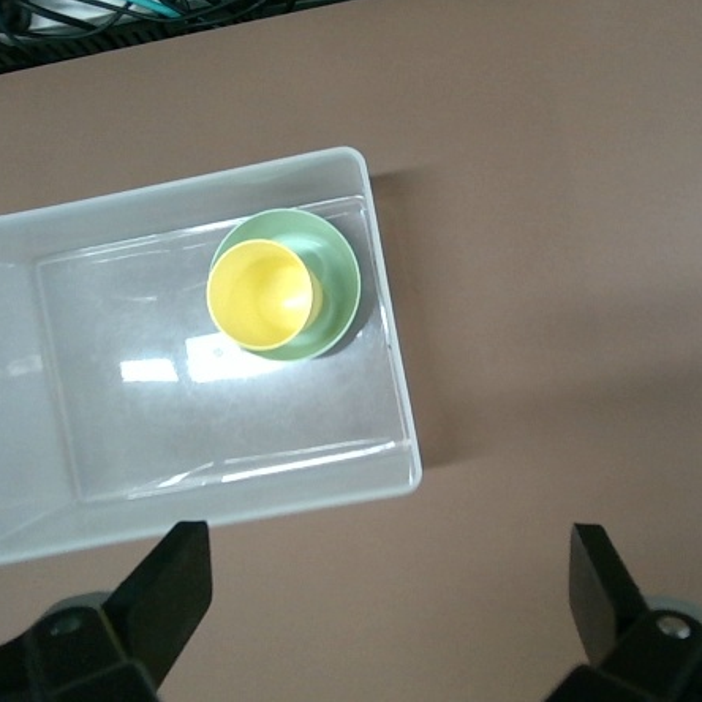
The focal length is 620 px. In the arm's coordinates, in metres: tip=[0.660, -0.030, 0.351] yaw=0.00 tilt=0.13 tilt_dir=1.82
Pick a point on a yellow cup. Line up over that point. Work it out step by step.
Yellow cup: pixel (263, 294)
Where the gripper would land: (430, 419)
Gap right in the picture: about -0.117 m
Gap up in the picture: about 0.099 m
Picture right, in the arm's axes = (cos(yaw), sin(yaw)) = (cos(0.00), sin(0.00)) = (1.000, 0.000)
Picture up, in the arm's axes = (-sin(yaw), cos(yaw)) = (0.000, 1.000)
Move = gap right * picture right + gap up * picture up = -0.117 * (1.000, 0.000) + 0.099 * (0.000, 1.000) = (-0.117, 0.099) m
Target = tip + move = (0.660, -0.030) + (-0.117, 0.099) = (0.543, 0.069) m
Length of the move = sqrt((-0.117)^2 + 0.099^2) = 0.153 m
Lined up already (within 0.02 m)? 0.153 >= 0.02, so no
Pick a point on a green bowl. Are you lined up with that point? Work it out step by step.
Green bowl: pixel (302, 231)
Where the gripper would land: (430, 419)
Gap right in the picture: about -0.094 m
Gap up in the picture: about 0.150 m
Picture right, in the arm's axes = (cos(yaw), sin(yaw)) = (cos(0.00), sin(0.00)) = (1.000, 0.000)
Picture up, in the arm's axes = (-sin(yaw), cos(yaw)) = (0.000, 1.000)
Move = gap right * picture right + gap up * picture up = -0.094 * (1.000, 0.000) + 0.150 * (0.000, 1.000) = (-0.094, 0.150) m
Target = tip + move = (0.660, -0.030) + (-0.094, 0.150) = (0.566, 0.120) m
Length of the move = sqrt((-0.094)^2 + 0.150^2) = 0.177 m
Lined up (within 0.02 m)? 0.177 >= 0.02, so no
